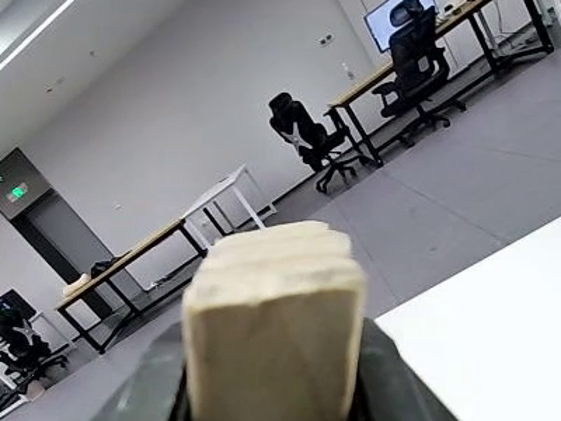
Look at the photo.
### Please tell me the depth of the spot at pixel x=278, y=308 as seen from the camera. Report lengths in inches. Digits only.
2.2

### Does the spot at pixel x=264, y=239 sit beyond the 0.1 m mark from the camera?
No

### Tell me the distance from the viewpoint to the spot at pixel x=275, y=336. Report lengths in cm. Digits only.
5.7

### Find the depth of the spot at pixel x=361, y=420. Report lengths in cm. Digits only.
5.8

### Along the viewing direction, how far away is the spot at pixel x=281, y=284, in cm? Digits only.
5.6

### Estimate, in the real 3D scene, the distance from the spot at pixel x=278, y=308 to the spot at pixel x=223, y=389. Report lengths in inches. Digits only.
0.6

